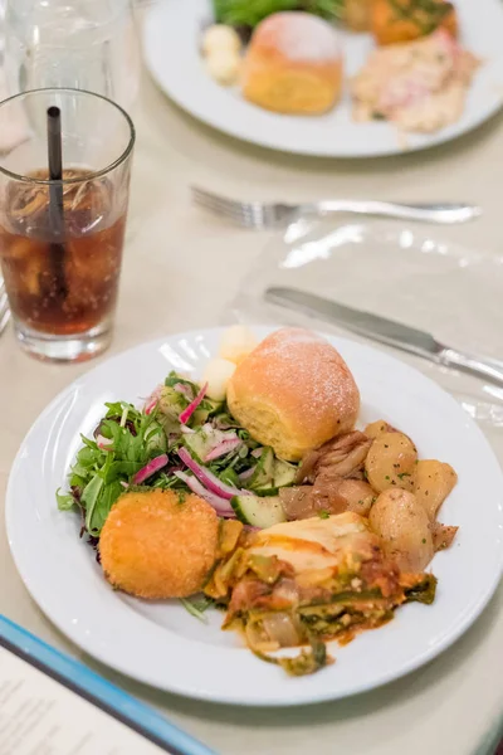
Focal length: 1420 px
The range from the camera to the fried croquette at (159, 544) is 71.8 cm.
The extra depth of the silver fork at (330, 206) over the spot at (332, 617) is 33.7 cm.
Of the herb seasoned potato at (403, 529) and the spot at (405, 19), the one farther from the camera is the spot at (405, 19).
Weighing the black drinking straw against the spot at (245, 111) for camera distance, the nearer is the black drinking straw.
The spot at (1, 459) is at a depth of 82.7 cm.
